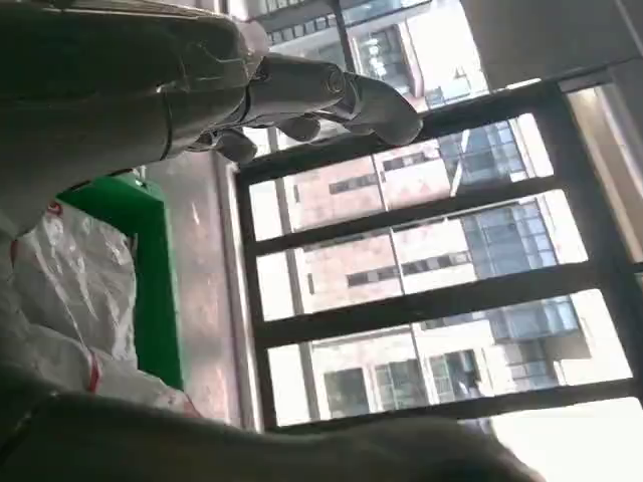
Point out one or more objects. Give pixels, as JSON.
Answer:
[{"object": "grey parcel", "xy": [71, 272]}, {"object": "box wall", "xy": [137, 276]}]

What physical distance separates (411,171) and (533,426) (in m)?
1.503

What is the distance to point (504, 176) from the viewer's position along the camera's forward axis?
8.134ft

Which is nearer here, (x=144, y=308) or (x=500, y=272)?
(x=144, y=308)

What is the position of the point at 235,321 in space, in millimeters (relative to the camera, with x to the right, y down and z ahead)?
(-476, 446, 2351)

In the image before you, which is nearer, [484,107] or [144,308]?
[144,308]

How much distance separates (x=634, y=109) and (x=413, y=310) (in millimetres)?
1562

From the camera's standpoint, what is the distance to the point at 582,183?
2.301 m

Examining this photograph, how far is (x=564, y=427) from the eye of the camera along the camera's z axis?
80.85 inches

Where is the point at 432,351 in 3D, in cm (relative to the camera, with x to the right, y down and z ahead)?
(58.2, 58.5, 228.7)

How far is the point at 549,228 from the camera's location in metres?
2.326

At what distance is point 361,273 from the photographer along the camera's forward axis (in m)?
2.520

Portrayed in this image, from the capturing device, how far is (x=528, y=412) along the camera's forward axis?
206.2cm

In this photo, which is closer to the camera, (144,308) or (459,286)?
(144,308)

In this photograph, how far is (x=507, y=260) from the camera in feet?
7.663

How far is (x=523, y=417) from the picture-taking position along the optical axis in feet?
6.907

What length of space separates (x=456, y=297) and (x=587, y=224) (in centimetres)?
75.3

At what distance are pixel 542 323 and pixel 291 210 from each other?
153.9 centimetres
